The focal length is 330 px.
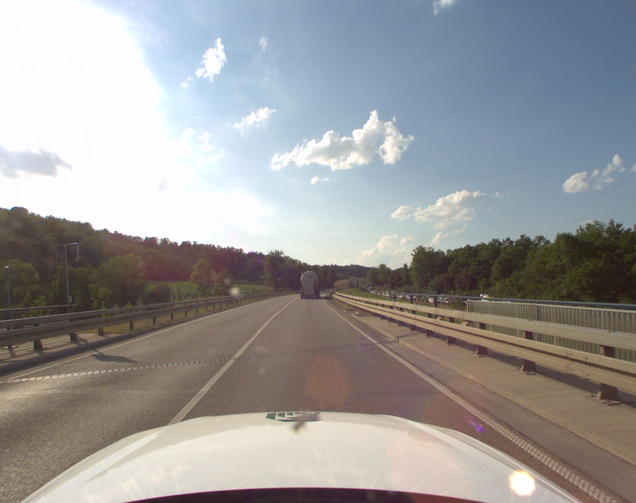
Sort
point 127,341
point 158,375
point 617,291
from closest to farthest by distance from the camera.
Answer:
point 158,375 → point 127,341 → point 617,291

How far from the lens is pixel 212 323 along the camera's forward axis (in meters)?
14.4

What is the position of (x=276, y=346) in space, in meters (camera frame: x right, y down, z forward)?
(-1.16, 2.52, 8.63)

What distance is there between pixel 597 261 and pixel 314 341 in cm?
6462

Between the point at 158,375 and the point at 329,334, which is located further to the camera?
the point at 329,334

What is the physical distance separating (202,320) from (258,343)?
311 inches

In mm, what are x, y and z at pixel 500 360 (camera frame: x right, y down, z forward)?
(3309, 1987, 6274)

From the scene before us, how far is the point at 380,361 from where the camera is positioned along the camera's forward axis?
270 inches

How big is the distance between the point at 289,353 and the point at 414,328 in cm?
476

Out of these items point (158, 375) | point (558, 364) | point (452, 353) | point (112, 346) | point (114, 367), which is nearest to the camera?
point (558, 364)

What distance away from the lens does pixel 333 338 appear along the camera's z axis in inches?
397

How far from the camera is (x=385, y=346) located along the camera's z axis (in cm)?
884

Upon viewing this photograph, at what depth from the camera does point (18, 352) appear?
742 centimetres

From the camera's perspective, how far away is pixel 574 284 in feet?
212

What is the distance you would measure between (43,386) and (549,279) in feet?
274

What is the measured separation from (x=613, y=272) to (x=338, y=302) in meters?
49.8

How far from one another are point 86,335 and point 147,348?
356cm

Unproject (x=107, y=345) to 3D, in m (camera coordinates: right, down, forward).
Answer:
(-6.09, 2.64, 8.82)

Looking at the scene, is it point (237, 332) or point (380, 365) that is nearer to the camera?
point (380, 365)

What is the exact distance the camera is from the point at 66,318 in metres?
8.56

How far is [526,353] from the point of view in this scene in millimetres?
5070

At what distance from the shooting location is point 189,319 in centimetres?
1618

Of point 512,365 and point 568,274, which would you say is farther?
point 568,274
